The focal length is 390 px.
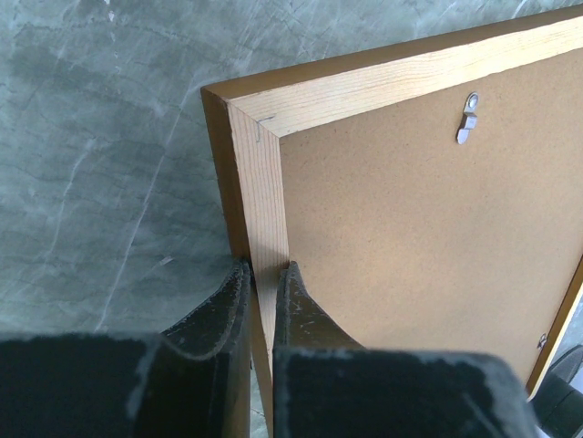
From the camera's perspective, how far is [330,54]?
14.1 cm

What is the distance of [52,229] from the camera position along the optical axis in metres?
0.116

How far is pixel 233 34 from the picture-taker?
11.9cm

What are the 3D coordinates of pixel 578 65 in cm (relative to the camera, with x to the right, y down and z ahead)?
(15.3, -8.2, 21.0)

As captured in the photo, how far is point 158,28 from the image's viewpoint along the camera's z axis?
10.8 cm

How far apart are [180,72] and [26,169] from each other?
51 millimetres

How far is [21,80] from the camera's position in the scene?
0.097 meters

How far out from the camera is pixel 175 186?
13.1 cm

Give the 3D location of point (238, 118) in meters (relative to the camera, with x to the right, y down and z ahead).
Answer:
(-0.015, -0.028, 0.110)

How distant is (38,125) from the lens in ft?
0.337

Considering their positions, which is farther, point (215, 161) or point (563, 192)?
point (563, 192)

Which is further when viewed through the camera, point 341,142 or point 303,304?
point 341,142

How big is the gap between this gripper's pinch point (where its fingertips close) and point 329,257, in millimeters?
33

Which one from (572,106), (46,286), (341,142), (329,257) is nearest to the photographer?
(46,286)

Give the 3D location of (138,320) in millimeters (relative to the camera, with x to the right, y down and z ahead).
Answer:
(-58, 38, 147)

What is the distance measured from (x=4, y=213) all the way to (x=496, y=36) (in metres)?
0.180

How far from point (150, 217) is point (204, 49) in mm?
56

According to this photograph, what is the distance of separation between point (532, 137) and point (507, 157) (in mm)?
21

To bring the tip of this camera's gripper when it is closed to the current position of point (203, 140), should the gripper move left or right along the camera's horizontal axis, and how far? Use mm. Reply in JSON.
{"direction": "left", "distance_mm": 21}

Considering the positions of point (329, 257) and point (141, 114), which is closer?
point (141, 114)

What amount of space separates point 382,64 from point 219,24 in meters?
0.053

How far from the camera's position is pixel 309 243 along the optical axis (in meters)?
0.161

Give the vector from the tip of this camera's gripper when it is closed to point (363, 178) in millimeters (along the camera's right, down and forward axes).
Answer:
(37, -35, 12)

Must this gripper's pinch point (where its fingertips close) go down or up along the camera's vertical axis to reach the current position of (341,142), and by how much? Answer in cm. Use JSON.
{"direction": "up", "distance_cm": 4.6}

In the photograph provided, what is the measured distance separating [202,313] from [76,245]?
2.25 inches

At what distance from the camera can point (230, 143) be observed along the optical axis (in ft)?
0.378

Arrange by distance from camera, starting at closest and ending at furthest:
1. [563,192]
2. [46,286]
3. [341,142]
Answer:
[46,286], [341,142], [563,192]
